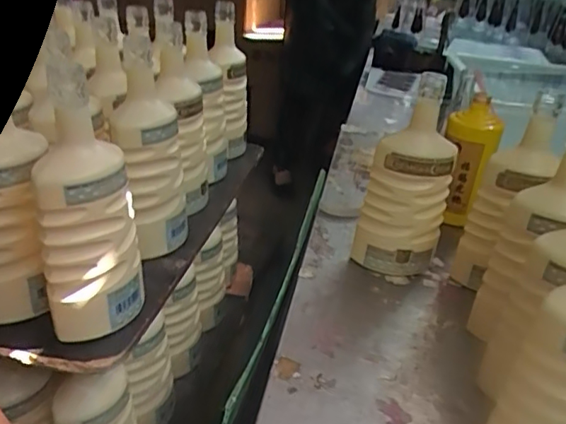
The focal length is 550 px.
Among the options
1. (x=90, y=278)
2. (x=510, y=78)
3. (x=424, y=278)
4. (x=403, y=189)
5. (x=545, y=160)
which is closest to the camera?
(x=90, y=278)

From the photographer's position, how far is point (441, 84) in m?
0.548

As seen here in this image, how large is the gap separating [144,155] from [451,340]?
0.390 m

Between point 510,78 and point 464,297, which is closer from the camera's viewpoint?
point 464,297

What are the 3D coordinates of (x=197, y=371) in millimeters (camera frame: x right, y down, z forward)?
(-137, 254, 872)

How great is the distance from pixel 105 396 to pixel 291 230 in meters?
1.193

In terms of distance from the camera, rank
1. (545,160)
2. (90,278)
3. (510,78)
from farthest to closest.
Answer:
(510,78) > (545,160) > (90,278)

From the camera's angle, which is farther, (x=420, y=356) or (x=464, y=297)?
(x=464, y=297)

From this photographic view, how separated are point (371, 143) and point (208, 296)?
0.402m

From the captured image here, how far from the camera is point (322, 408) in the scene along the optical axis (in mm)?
501

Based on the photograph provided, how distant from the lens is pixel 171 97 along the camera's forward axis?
0.642 meters

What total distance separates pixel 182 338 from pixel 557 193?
54.0 cm

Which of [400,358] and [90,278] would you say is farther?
[400,358]

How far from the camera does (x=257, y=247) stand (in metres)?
1.666

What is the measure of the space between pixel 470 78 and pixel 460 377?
0.379 metres

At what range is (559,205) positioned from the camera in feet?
1.688

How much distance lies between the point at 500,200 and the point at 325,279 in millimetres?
223

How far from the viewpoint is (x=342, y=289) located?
667mm

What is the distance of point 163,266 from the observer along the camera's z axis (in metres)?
0.635

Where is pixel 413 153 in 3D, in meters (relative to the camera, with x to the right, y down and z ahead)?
(0.146, -0.065, 0.613)

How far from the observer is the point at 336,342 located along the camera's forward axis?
1.903 ft

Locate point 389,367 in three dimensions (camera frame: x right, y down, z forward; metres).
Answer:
(0.109, 0.160, 0.561)

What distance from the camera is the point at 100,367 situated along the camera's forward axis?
499 millimetres
